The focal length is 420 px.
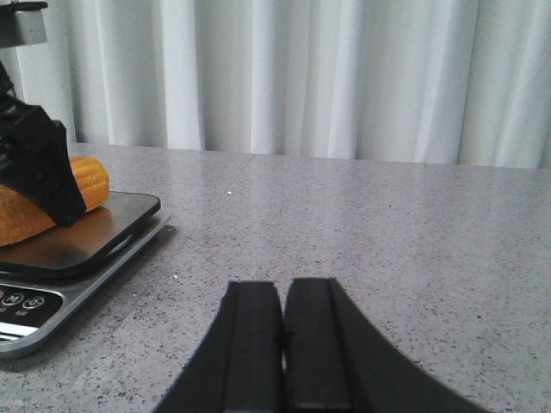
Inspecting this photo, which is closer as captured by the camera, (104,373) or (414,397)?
(414,397)

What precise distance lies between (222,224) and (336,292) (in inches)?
13.76

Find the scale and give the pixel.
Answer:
(52,259)

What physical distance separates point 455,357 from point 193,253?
8.83 inches

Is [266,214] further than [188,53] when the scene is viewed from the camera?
No

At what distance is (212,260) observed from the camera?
1.213ft

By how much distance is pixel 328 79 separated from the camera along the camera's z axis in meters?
0.688

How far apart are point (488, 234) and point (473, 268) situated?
8.4 cm

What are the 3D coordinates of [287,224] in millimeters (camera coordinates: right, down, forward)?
(15, 29, 445)

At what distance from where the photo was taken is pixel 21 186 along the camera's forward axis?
284mm

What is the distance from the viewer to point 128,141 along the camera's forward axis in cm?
77.3

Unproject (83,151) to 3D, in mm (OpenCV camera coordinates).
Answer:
(-319, -75, 717)

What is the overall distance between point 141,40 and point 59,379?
615 millimetres

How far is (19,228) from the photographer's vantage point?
12.14 inches

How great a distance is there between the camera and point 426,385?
0.067 metres

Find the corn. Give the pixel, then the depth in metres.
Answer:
(89,181), 0.354 metres

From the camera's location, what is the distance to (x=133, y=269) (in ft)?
1.154

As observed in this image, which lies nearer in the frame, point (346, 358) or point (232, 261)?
point (346, 358)

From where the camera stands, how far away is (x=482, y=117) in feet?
2.236
